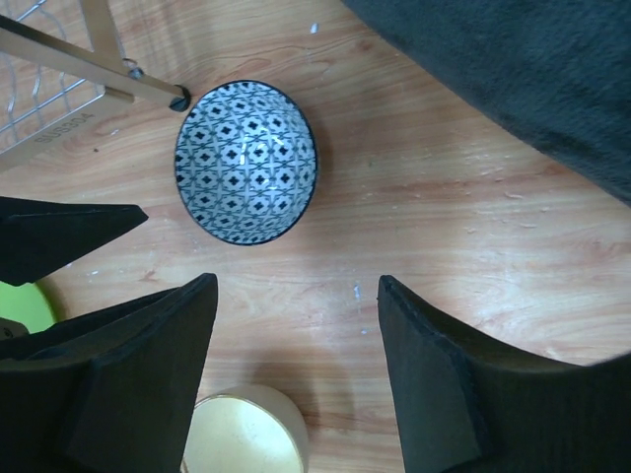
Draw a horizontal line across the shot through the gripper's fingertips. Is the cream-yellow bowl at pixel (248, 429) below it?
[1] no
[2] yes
[2]
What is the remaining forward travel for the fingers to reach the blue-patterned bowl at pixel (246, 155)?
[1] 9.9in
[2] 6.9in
[2]
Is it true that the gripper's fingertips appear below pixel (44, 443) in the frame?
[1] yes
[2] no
[2]
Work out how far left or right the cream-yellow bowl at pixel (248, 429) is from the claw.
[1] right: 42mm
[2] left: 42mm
[2]
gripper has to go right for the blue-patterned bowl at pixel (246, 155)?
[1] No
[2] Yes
[1]
